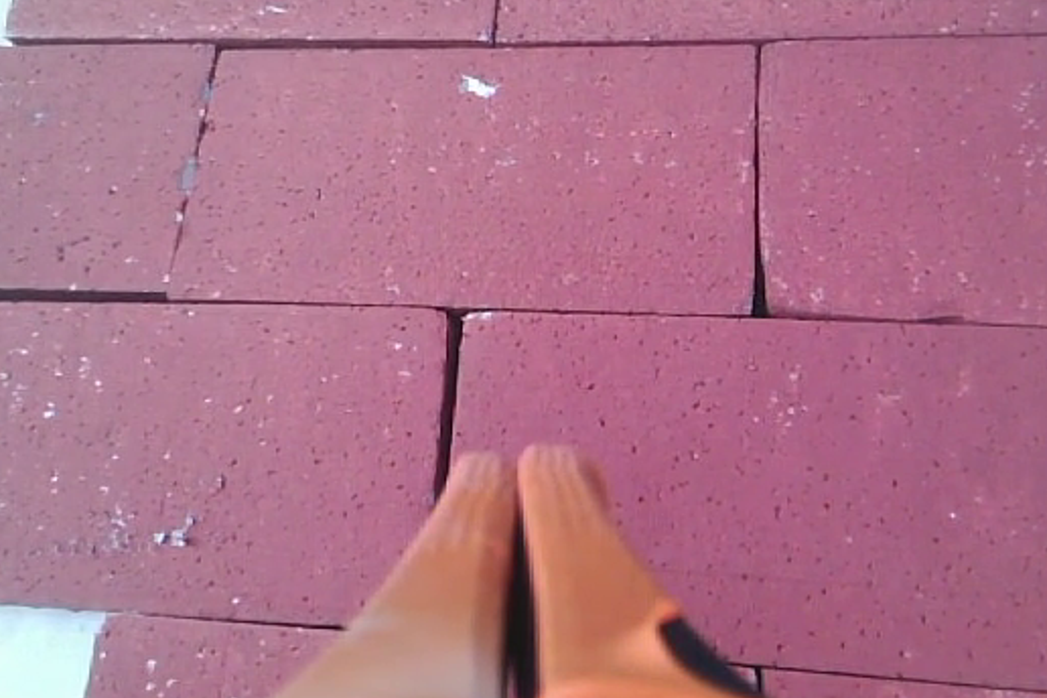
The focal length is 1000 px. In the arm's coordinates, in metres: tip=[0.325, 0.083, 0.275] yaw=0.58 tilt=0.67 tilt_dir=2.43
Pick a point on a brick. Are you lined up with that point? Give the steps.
Brick: pixel (861, 496)
Going straight down, the gripper lands at: (658, 547)
Gap right in the image ≈ 0.070 m
Gap up in the image ≈ 0.017 m
Image right, in the arm's axes = (cos(yaw), sin(yaw)) = (cos(0.58), sin(0.58)) = (0.836, 0.548)
Image up, in the arm's axes = (-sin(yaw), cos(yaw)) = (-0.548, 0.836)
Move = gap right × image right + gap up × image up = 0.070 × (0.836, 0.548) + 0.017 × (-0.548, 0.836) = (0.049, 0.053) m
New position = tip + move = (0.325, 0.083) + (0.049, 0.053) = (0.374, 0.136) m
Distance to move = √(0.049² + 0.053²) = 0.072 m
Lined up (within 0.02 m)? 0.072 ≥ 0.02, so no
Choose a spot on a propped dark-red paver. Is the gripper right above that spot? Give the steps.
Propped dark-red paver: pixel (226, 463)
Going straight down, the gripper lands at: (658, 547)
Gap right in the image ≈ -0.166 m
Gap up in the image ≈ 0.028 m
Image right, in the arm's axes = (cos(yaw), sin(yaw)) = (cos(0.58), sin(0.58)) = (0.836, 0.548)
Image up, in the arm's axes = (-sin(yaw), cos(yaw)) = (-0.548, 0.836)
Move = gap right × image right + gap up × image up = -0.166 × (0.836, 0.548) + 0.028 × (-0.548, 0.836) = (-0.154, -0.068) m
New position = tip + move = (0.325, 0.083) + (-0.154, -0.068) = (0.171, 0.015) m
Distance to move = √((-0.154)² + (-0.068)²) = 0.168 m
Lined up (within 0.02 m)? 0.168 ≥ 0.02, so no
